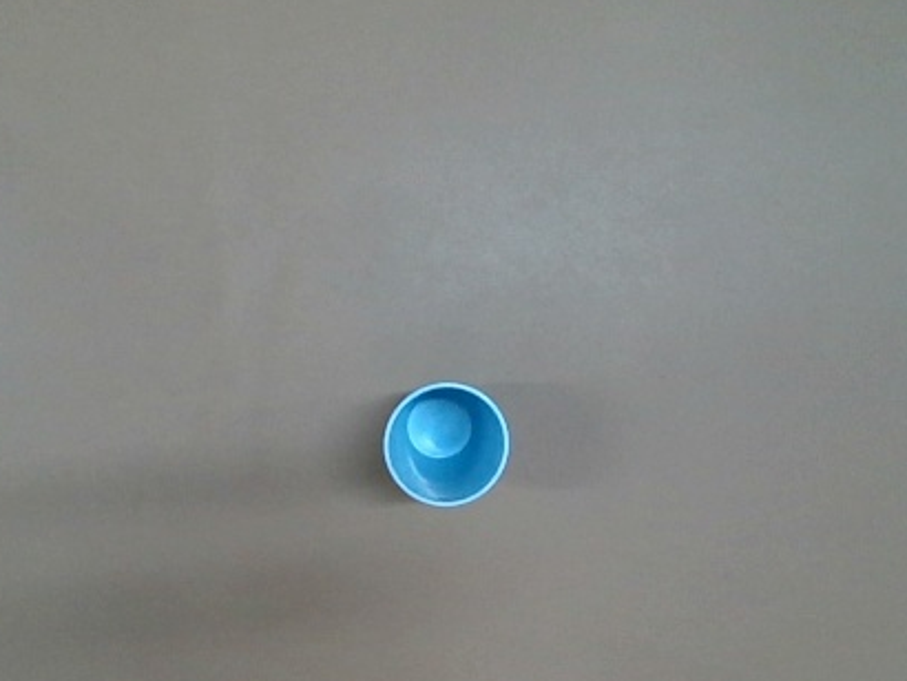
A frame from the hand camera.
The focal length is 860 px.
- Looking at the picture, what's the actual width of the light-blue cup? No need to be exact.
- about 3 inches
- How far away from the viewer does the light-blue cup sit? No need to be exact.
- about 25 inches
